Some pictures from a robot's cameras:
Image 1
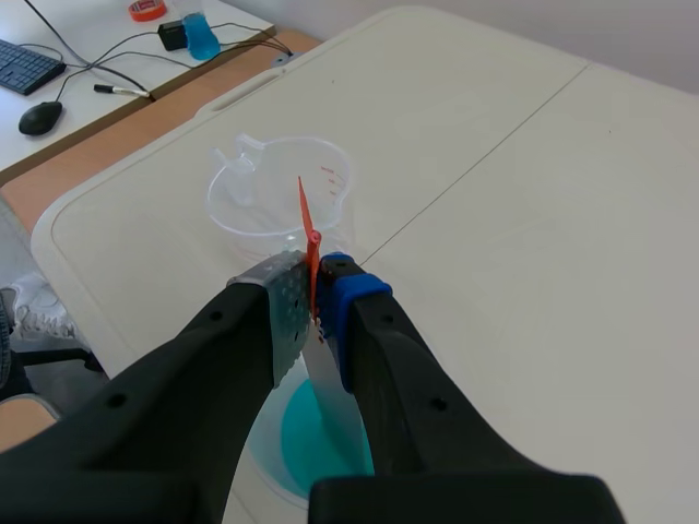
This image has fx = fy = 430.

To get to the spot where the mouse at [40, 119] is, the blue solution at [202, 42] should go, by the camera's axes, 0.286 metres left, 0.206 metres down and 0.108 metres back.
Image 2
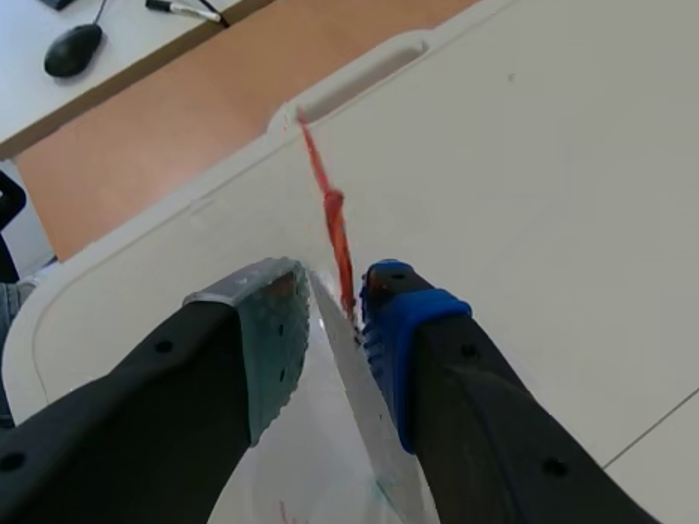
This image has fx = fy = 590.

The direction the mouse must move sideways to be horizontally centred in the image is right.
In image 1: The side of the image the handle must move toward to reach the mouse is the left.
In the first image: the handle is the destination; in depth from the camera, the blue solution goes closer
